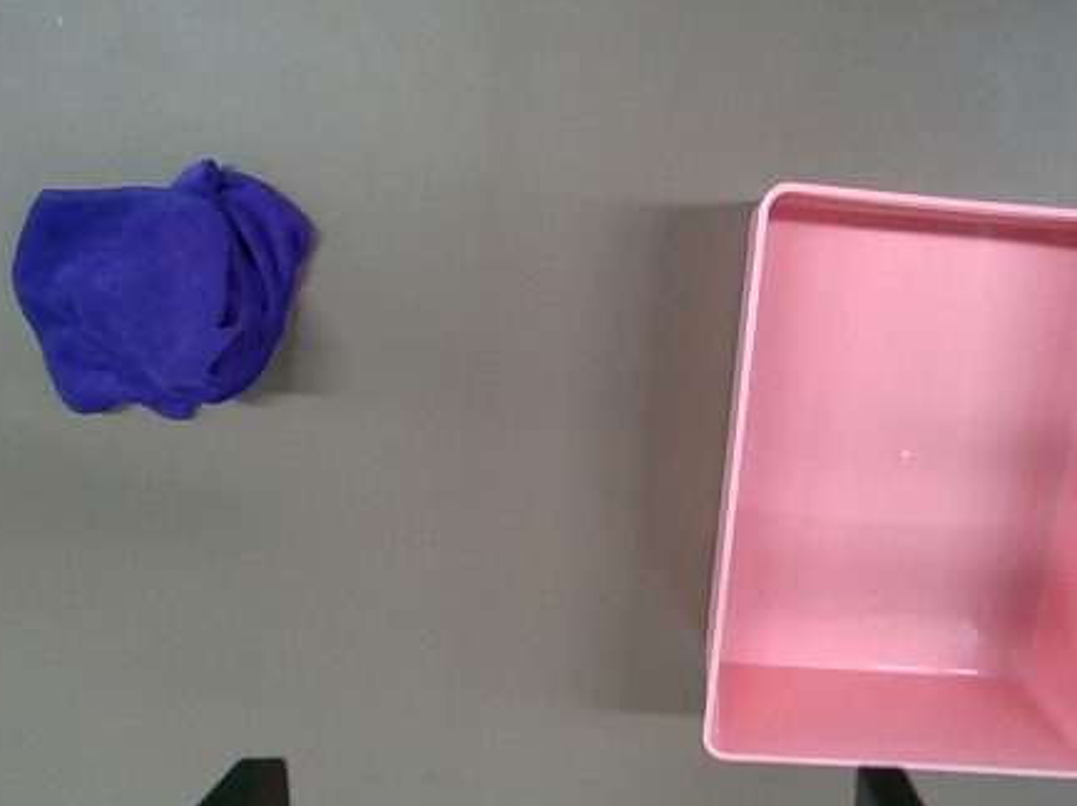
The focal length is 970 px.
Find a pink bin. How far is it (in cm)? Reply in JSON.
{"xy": [968, 381], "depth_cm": 59.6}
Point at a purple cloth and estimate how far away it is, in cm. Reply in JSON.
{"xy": [155, 292], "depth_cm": 52.0}
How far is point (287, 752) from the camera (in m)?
0.65
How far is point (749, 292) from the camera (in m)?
0.49
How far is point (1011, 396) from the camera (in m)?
0.60
